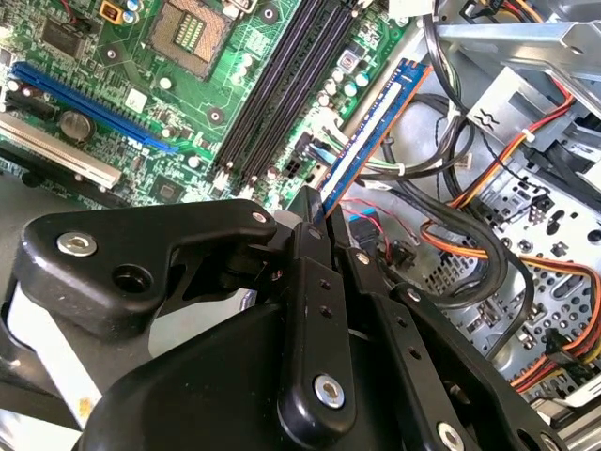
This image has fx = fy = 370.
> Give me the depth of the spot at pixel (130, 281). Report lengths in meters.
0.072
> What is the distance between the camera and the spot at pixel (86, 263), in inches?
2.6
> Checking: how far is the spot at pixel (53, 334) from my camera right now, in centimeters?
6.5
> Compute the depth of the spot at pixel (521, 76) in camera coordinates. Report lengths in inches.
9.3
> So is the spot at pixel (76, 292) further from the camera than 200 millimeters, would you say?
no
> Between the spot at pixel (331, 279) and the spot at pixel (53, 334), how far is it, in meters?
0.061
